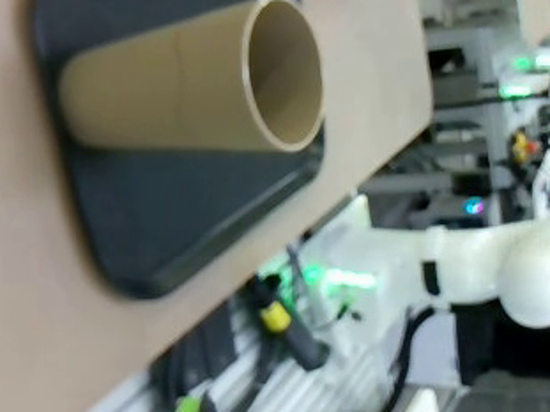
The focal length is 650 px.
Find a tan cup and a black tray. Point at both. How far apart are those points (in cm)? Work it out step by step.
Tan cup: at (225, 78), depth ≈ 31.5 cm
Black tray: at (161, 211), depth ≈ 48.0 cm
Difference in the image plane ≈ 10.8 cm
Depth difference = 48.0 − 31.5 = 16.5 cm
Distance = √(difference in the image plane² + depth difference²) = √(10.8² + 16.5²) = 19.7 cm
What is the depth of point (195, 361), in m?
0.707
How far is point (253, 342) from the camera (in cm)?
83.8
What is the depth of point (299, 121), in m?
0.374
